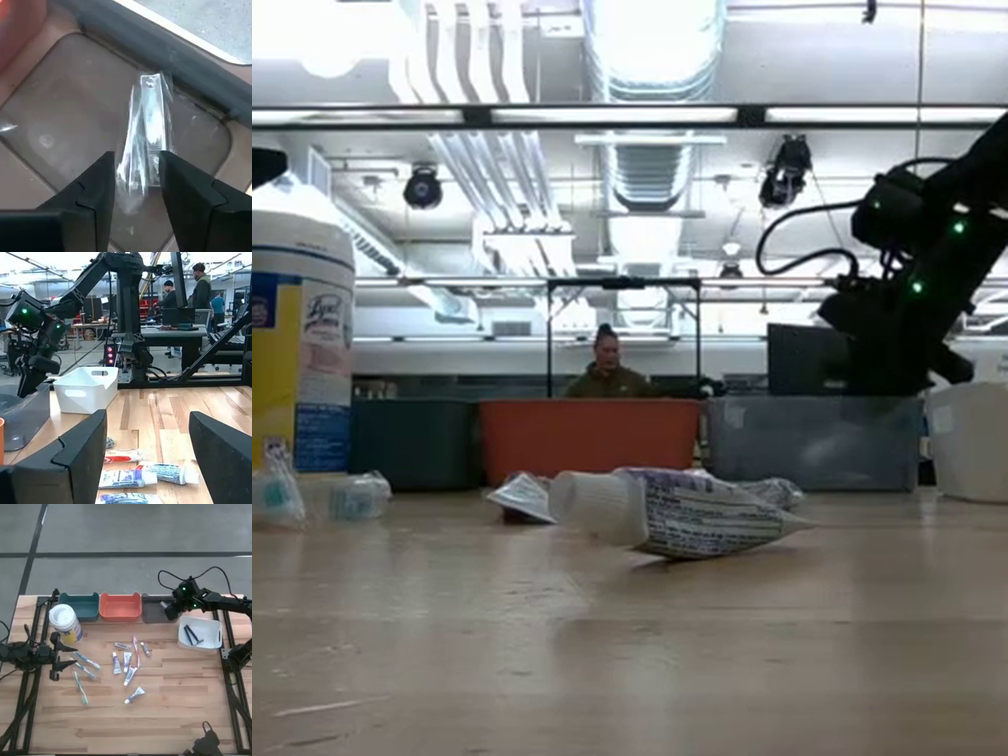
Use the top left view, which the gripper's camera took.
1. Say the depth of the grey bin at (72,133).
The estimated depth of the grey bin at (72,133) from the camera is 18.5 centimeters.
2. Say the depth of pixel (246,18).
The estimated depth of pixel (246,18) from the camera is 110.5 centimeters.
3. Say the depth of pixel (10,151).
The estimated depth of pixel (10,151) from the camera is 18.9 centimeters.
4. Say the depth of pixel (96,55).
The estimated depth of pixel (96,55) from the camera is 20.1 centimeters.
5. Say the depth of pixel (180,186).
The estimated depth of pixel (180,186) from the camera is 8.0 centimeters.
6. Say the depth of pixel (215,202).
The estimated depth of pixel (215,202) from the camera is 6.1 centimeters.
